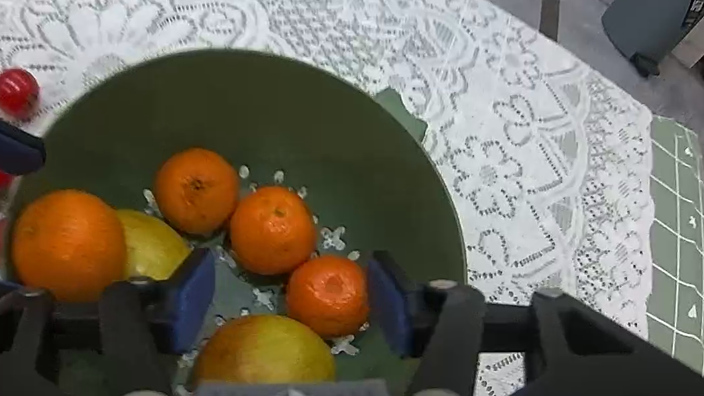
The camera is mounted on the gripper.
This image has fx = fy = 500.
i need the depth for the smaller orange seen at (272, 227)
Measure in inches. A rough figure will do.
Its depth is about 10 in.

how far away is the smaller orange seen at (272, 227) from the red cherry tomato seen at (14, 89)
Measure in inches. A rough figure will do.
That's roughly 7 in.

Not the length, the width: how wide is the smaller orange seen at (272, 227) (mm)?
The smaller orange seen at (272, 227): about 44 mm.

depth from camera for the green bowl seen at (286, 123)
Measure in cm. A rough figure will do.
It's 27 cm away.

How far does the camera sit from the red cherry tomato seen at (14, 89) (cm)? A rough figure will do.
27 cm, roughly.

